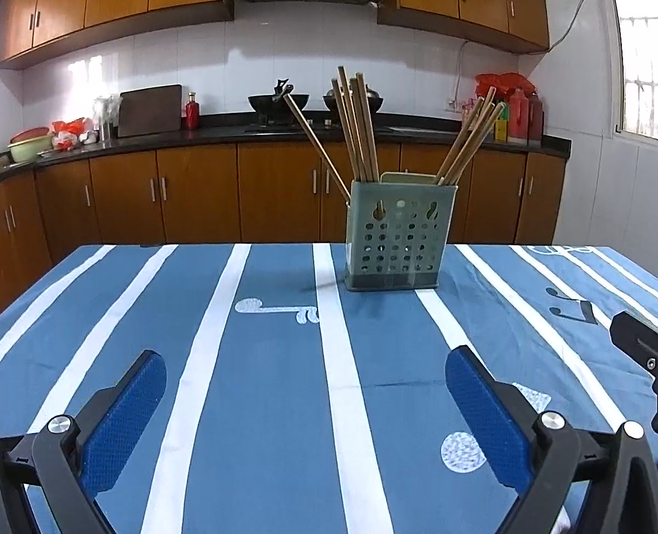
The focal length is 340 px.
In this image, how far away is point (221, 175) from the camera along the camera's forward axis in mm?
1437

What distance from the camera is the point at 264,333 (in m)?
0.35

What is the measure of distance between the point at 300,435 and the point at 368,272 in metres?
0.24

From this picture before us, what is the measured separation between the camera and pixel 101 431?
6.3cm

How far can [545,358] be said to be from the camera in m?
0.31

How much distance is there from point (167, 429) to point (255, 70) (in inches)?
79.58

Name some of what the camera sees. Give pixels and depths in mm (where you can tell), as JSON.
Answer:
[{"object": "green perforated utensil holder", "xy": [394, 235], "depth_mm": 413}, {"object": "kitchen counter", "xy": [219, 131]}]

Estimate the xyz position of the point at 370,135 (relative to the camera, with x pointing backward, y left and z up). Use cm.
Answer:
(-33.3, -4.5, 13.7)

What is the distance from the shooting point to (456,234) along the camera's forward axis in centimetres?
177.4

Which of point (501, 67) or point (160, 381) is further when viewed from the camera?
point (501, 67)

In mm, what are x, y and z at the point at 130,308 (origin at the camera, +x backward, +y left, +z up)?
(-367, 246, -54)

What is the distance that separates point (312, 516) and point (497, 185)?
1.89 m

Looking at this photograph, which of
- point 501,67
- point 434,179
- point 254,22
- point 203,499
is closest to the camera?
point 203,499

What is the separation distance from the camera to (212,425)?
0.23 metres

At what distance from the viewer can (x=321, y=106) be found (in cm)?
188.7

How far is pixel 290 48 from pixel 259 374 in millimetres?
2005

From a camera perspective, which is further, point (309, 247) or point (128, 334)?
point (309, 247)

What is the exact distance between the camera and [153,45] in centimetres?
154.0
